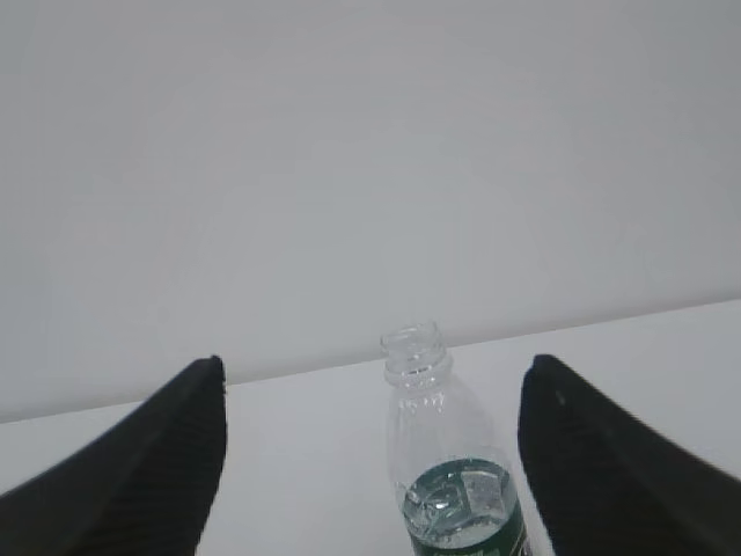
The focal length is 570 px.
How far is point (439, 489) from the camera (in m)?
0.267
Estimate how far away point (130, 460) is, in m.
0.081
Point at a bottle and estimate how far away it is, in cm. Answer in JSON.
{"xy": [452, 480], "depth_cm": 26.8}
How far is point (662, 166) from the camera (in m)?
0.479
